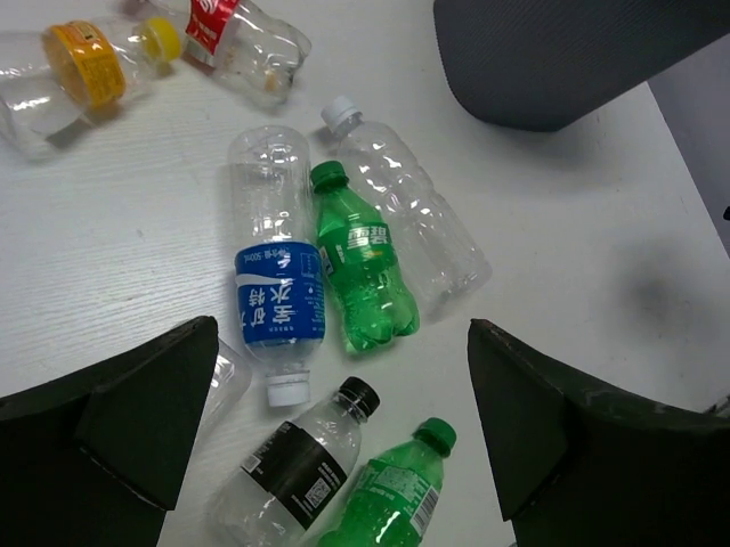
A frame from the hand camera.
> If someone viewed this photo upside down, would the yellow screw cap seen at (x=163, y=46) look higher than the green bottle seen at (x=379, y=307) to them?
No
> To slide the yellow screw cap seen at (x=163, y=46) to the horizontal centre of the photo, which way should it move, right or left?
Right
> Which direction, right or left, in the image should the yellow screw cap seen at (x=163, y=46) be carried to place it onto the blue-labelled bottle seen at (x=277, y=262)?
Right
